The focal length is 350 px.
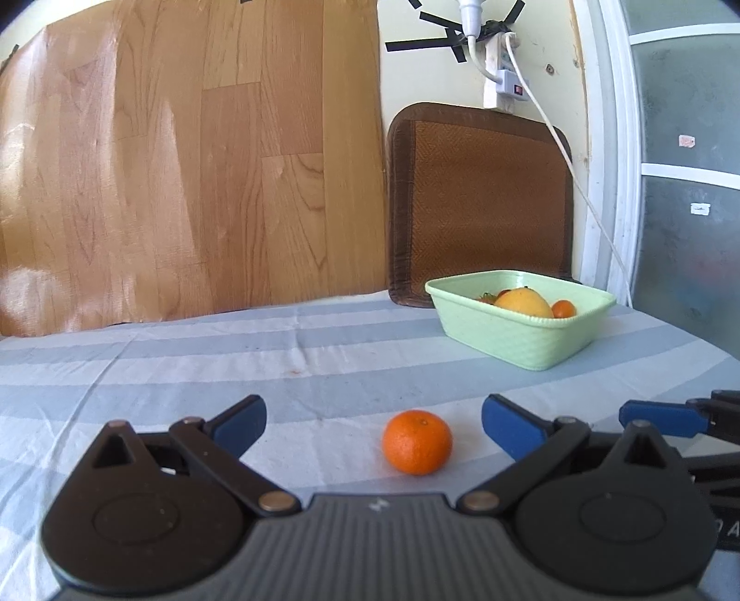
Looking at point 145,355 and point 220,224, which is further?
point 220,224

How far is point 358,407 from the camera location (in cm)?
24.0

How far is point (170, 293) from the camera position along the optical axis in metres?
0.454

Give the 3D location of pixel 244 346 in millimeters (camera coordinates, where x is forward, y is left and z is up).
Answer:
(344, 141, -30)

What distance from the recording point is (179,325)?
41.5 cm

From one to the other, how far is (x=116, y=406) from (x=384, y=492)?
8.92 inches

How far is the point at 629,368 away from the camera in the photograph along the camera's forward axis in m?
0.270

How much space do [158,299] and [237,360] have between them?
25.6cm

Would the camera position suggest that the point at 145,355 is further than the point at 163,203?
No

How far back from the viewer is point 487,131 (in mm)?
473

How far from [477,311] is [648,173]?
1.655 feet

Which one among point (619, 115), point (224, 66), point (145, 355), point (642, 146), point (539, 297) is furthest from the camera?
point (619, 115)

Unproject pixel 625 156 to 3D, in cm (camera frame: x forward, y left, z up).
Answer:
(48.8, -48.2, 31.6)

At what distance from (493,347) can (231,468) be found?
0.909 feet

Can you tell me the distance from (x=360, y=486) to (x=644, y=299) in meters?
0.644

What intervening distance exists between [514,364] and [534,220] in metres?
0.382

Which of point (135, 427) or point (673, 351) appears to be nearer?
point (135, 427)

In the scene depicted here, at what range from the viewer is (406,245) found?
0.519 m

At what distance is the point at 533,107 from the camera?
0.503 m

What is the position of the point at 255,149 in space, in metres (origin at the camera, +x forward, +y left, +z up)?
(0.426, 0.175, 0.240)

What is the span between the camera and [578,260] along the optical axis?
635 millimetres

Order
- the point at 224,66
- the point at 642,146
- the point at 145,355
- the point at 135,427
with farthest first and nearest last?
the point at 642,146
the point at 224,66
the point at 145,355
the point at 135,427

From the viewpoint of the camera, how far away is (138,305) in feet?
1.437
